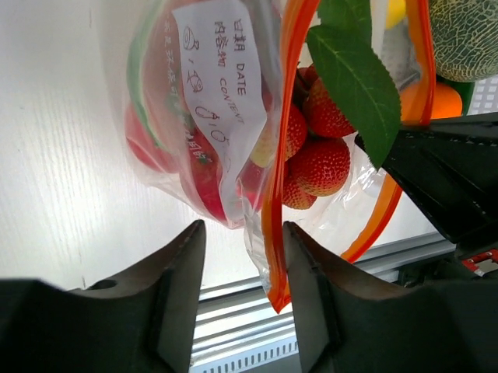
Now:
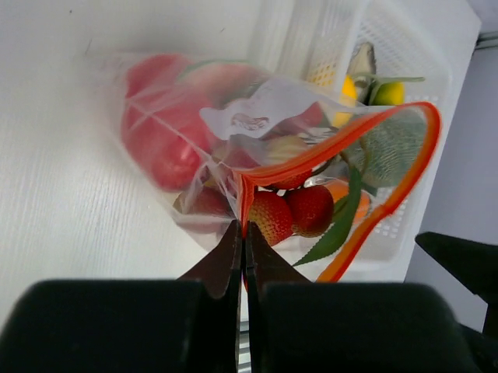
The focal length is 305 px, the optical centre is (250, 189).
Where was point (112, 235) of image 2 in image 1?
[172, 202]
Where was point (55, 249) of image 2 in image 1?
[127, 225]
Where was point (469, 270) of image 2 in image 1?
moved
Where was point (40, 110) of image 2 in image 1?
[68, 102]
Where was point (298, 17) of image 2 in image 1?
out of view
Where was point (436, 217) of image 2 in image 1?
out of view
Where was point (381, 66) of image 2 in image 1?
out of view
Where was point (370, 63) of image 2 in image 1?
out of view
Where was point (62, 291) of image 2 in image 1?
on the gripper
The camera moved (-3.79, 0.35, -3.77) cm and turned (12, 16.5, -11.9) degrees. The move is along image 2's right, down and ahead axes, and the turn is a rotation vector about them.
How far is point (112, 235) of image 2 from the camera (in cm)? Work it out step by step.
In image 1: (172, 202)
Lens distortion: small
With the camera's turn undone = (172, 202) rotated by (-12, -16.5, 11.9) degrees = (56, 244)
Parallax in x = 56 - 112 = -56 px
Pixels from centre = 56 - 250 = -194 px
Depth = (focal length * move right - pixels from centre * move ahead) / parallax = (305 * (-3.79) - (-194) * (-3.77)) / (-56) = (-1155.95 - 731.38) / (-56) = -1887.33 / (-56) = 33.7 cm
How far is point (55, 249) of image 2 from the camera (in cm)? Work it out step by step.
In image 1: (127, 225)
Lens distortion: small
With the camera's turn undone = (127, 225) rotated by (-12, -16.5, 11.9) degrees = (-15, 262)
Parallax in x = -15 - 55 = -70 px
Pixels from centre = -15 - 250 = -265 px
Depth = (focal length * move right - pixels from centre * move ahead) / parallax = (305 * (-3.79) - (-265) * (-3.77)) / (-70) = (-1155.95 - 999.05) / (-70) = -2155 / (-70) = 30.8 cm
